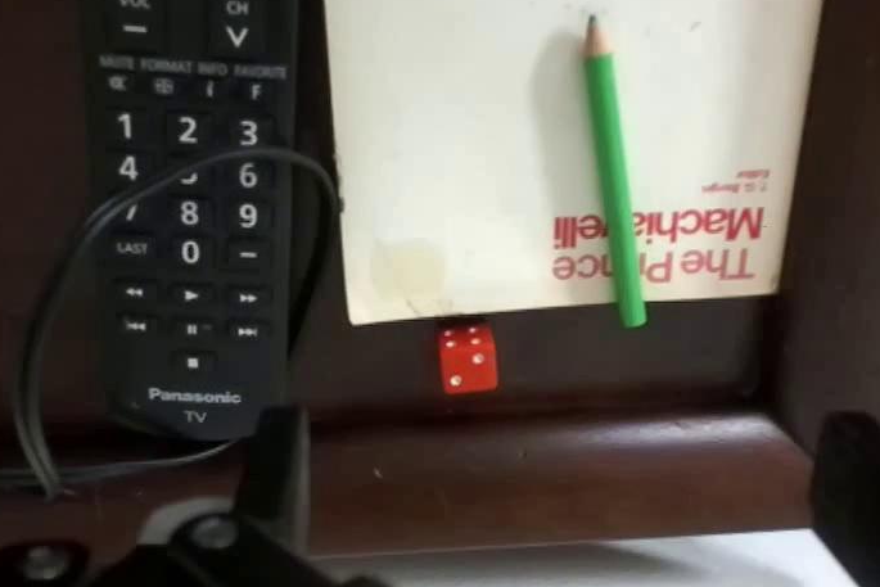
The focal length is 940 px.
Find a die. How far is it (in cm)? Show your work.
Location: (466, 344)
Edges: (464, 324), (471, 392)
Apparent size = √((471 - 464)² + (392 - 324)²) = 68 px
True size ≈ 2.0 cm
Distance = focal length × true size / apparent size = 940 × 2.0 / 68 = 27.6 cm
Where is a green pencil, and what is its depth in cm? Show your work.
Location: (598, 52)
Edges: (591, 17), (634, 326)
Apparent size = √((634 - 591)² + (326 - 17)²) = 312 px
True size ≈ 8.6 cm
Distance = focal length × true size / apparent size = 940 × 8.6 / 312 = 25.9 cm
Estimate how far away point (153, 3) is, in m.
0.22
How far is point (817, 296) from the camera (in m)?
0.26
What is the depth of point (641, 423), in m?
0.29
